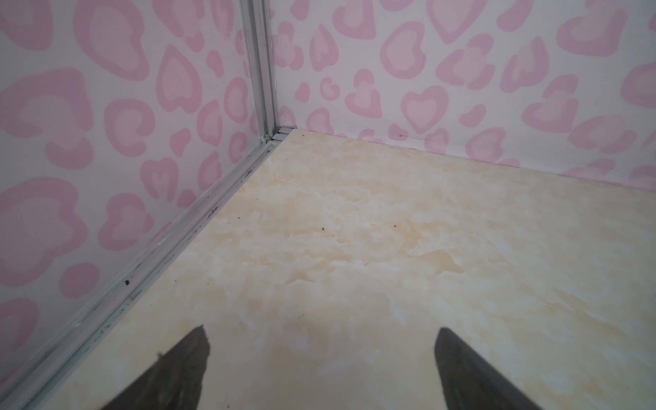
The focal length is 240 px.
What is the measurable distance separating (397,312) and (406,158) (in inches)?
10.10

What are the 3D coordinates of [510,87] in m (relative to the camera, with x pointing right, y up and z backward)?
(0.269, 0.162, -0.362)

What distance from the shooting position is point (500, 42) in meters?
0.337

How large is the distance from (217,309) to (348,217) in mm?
167

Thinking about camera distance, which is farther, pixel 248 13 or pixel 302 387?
pixel 248 13

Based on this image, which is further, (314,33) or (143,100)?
(314,33)

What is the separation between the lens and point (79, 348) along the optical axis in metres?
0.216

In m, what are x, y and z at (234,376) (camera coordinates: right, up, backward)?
(-0.069, -0.117, -0.171)

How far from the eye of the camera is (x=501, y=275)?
0.243 meters

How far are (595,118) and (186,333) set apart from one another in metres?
0.567

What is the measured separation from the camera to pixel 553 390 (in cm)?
17.6

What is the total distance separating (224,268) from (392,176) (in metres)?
0.256

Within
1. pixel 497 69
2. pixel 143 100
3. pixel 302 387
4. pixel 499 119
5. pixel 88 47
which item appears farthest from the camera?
pixel 499 119

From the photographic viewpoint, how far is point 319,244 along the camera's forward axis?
0.262 m

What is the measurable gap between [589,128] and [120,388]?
0.610 meters

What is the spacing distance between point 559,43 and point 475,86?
0.096 m

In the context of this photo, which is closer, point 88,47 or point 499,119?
point 88,47

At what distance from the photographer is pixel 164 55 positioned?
10.87 inches

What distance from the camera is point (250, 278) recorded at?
229 mm

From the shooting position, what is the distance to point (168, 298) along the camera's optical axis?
0.210 m

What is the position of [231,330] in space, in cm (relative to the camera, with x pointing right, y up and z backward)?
(-8.1, -9.7, -19.4)

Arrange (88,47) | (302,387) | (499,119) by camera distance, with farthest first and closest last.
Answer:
(499,119) > (88,47) > (302,387)

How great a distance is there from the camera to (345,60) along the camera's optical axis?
0.404 meters
